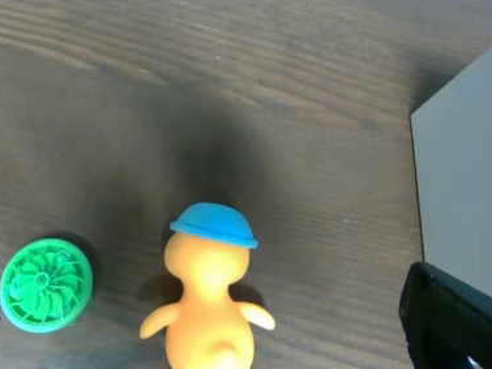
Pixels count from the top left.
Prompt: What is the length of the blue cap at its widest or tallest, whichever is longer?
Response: 1.7 inches, roughly.

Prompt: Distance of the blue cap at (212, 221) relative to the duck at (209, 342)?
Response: It's about 2.6 inches.

